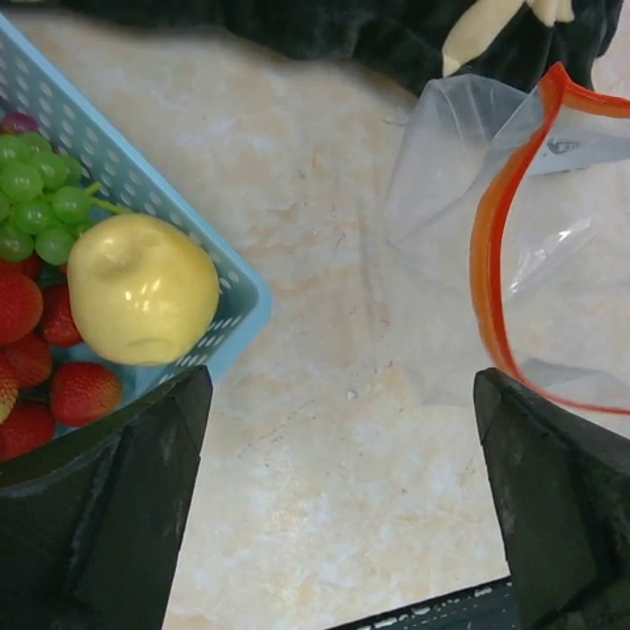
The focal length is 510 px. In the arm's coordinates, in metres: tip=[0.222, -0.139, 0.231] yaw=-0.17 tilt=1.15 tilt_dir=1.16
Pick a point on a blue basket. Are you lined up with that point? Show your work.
Blue basket: at (32, 85)
Spot straight below the gripper: (191, 409)
Offset right in the image ≈ -0.106 m
Offset up in the image ≈ 0.159 m
Image right, in the arm's axes = (cos(yaw), sin(yaw)) = (cos(-0.17), sin(-0.17)) = (0.986, -0.169)
Image up, in the arm's axes = (-sin(yaw), cos(yaw)) = (0.169, 0.986)
Move = offset right × image right + offset up × image up = -0.106 × (0.986, -0.169) + 0.159 × (0.169, 0.986) = (-0.078, 0.175) m
Target = tip + move = (0.222, -0.139) + (-0.078, 0.175) = (0.144, 0.036) m
Distance to move = √((-0.078)² + 0.175²) = 0.192 m
Lined up (within 0.02 m)? 0.192 ≥ 0.02, so no
